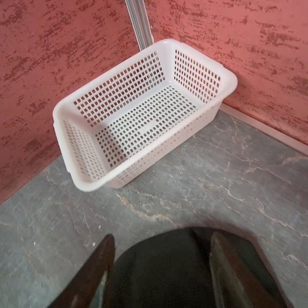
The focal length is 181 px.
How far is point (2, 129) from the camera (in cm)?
41.8
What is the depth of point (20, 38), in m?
0.363
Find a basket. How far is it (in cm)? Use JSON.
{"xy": [86, 187], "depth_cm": 28.4}
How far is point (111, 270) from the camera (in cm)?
9.1
